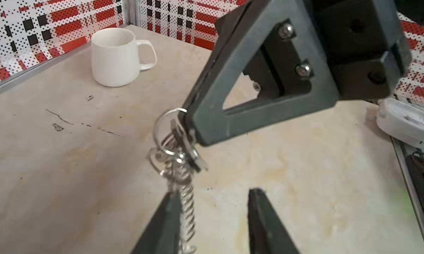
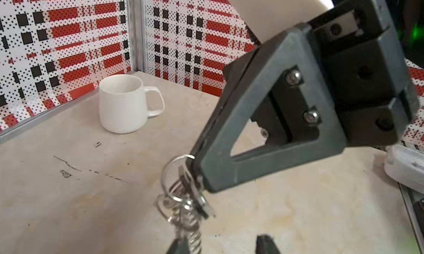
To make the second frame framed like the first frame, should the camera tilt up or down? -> down
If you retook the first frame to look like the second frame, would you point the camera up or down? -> up
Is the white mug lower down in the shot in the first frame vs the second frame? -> no
